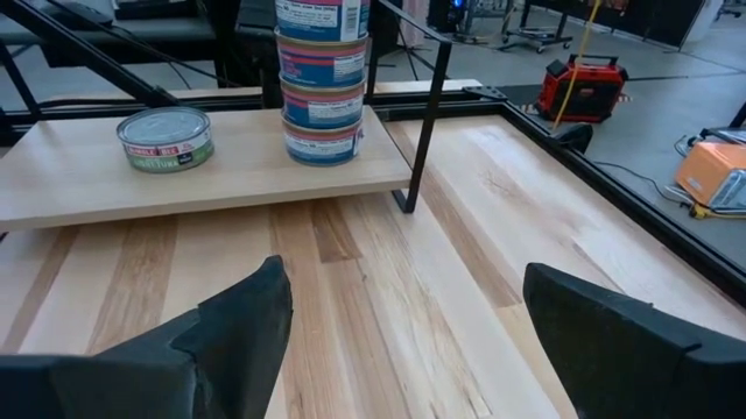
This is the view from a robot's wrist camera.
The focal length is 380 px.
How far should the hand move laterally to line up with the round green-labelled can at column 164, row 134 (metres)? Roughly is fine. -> Something like 0.22m to the left.
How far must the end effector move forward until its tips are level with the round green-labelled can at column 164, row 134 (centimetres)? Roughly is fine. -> 27cm more.
